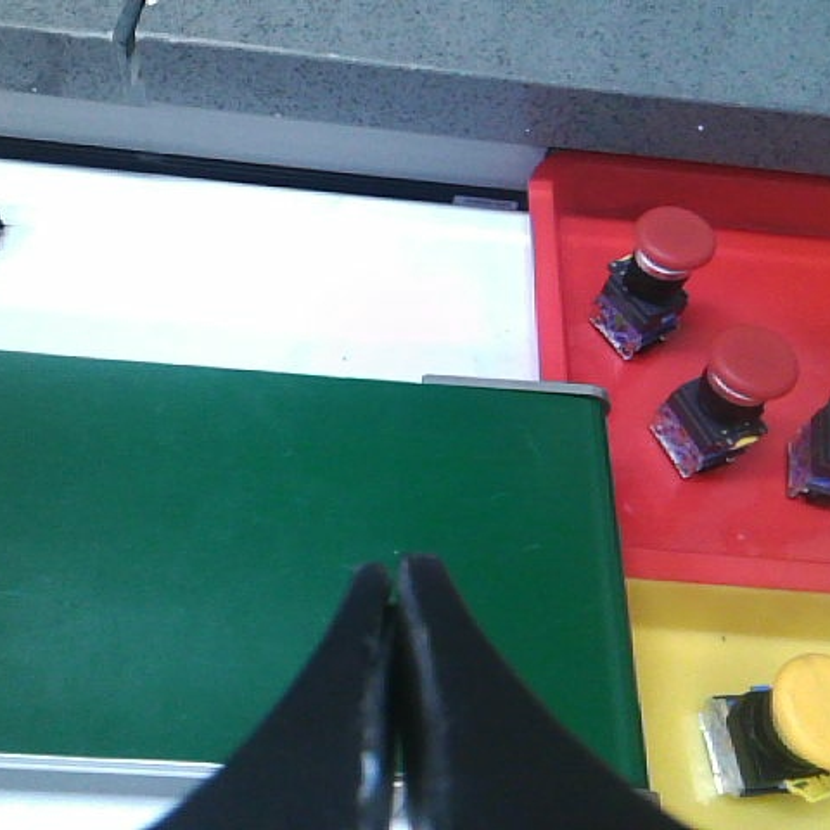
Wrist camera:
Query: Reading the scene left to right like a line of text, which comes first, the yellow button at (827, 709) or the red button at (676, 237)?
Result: the red button
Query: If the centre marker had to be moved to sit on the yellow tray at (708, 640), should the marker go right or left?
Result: right
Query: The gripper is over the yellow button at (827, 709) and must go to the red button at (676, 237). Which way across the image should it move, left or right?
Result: left
